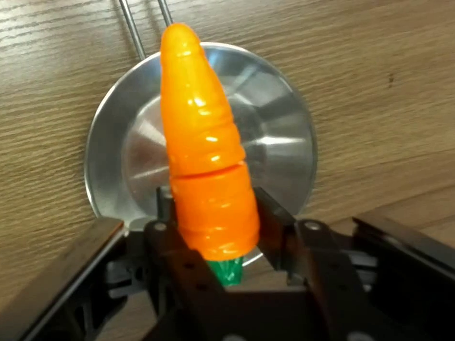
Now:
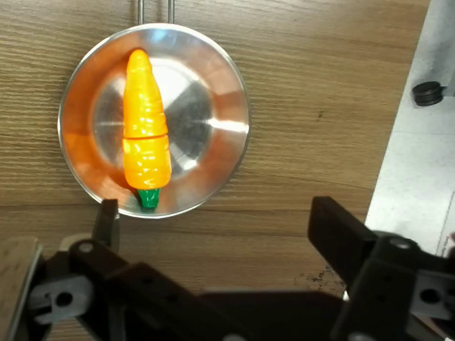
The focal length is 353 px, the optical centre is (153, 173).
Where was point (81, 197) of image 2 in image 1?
hidden
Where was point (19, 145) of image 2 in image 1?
[58, 236]
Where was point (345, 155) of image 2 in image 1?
[441, 114]
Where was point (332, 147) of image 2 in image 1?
[420, 111]
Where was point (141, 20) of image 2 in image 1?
[142, 54]
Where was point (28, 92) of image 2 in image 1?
[49, 175]
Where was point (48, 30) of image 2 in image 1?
[47, 103]
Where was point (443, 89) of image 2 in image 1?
out of view
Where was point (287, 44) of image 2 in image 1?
[319, 13]
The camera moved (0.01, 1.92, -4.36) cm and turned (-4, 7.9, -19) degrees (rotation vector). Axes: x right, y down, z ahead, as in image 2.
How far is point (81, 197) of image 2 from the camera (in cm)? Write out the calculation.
Match in image 1: hidden, so can't triangulate
Depth ≈ 28.7 cm
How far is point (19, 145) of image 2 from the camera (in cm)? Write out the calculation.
Match in image 1: (58, 236)
Lens distortion: small
Corrected for the turn = (58, 236) rotated by (4, -7.9, 19) degrees = (-7, 170)
Disparity in x = -7 - 19 = -26 px
Pixels from centre = -7 - 153 = -160 px
Depth = (focal length · move right - pixels from centre · move ahead) / disparity = (353 · 0.01 - (-160) · (-4.36)) / (-26) = (3.53 - 697.6) / (-26) = -694.07 / (-26) = 26.7 cm
